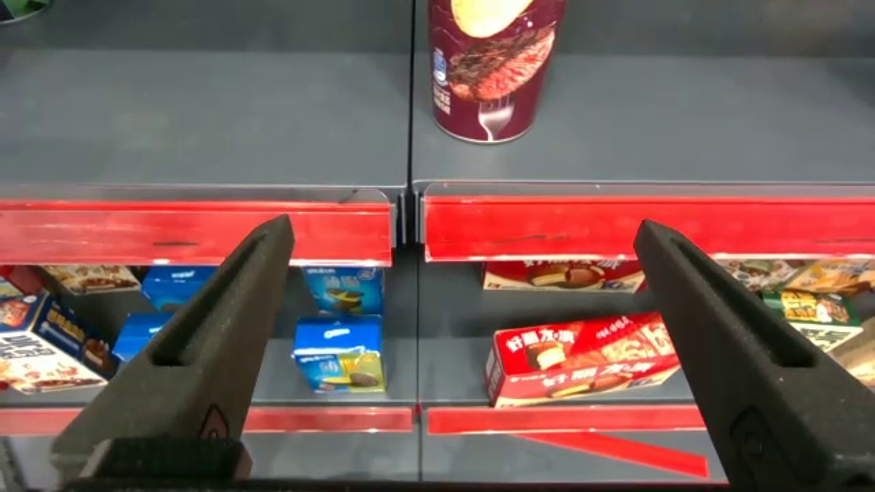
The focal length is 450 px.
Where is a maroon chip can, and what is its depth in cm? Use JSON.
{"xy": [494, 62], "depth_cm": 25.3}
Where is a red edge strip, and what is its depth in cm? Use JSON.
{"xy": [588, 223], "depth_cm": 29.2}
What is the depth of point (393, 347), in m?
0.651
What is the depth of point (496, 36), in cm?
24.1
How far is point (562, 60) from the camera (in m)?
0.360
